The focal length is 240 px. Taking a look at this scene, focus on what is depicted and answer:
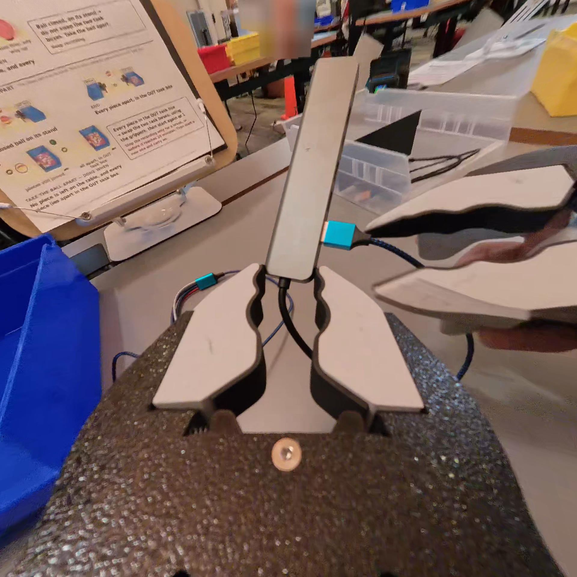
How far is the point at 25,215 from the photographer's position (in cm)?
30.1

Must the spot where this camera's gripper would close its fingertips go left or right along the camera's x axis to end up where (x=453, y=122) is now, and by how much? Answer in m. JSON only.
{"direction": "right", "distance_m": 0.272}

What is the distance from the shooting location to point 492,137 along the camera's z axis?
1.202ft

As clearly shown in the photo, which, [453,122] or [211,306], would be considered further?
[453,122]

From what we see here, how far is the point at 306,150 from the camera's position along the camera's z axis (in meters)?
0.139

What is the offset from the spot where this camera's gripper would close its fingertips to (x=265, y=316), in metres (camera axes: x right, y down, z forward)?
(-0.027, 0.044, 0.151)

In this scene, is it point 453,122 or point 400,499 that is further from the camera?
point 453,122

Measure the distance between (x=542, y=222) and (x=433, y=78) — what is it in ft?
3.103

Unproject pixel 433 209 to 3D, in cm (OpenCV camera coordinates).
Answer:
(7.3, -4.0, 12.1)

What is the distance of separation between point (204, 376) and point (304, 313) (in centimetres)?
22.1

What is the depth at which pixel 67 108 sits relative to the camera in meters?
0.308

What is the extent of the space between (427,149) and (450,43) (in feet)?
13.615

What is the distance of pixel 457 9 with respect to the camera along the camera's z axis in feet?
7.706

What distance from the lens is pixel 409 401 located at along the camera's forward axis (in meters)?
0.063

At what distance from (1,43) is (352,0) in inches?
150.52

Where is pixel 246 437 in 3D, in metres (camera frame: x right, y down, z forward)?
(-0.009, 0.032, 0.052)

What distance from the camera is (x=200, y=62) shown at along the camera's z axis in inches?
14.86

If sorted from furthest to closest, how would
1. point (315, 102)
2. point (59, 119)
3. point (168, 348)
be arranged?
point (59, 119), point (315, 102), point (168, 348)

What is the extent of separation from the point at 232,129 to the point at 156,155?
13.6cm

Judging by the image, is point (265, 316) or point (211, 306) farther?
point (265, 316)

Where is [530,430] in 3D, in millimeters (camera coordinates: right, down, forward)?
(178, 105, 178)

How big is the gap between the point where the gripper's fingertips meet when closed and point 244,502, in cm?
11.2

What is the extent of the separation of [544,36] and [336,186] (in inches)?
45.72

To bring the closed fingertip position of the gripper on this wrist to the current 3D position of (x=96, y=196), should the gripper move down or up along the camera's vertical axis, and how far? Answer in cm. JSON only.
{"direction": "up", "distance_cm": 11.4}

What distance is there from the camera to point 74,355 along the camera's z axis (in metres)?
0.247

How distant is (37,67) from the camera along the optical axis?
11.52 inches

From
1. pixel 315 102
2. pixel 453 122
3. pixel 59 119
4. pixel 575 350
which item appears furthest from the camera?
pixel 453 122
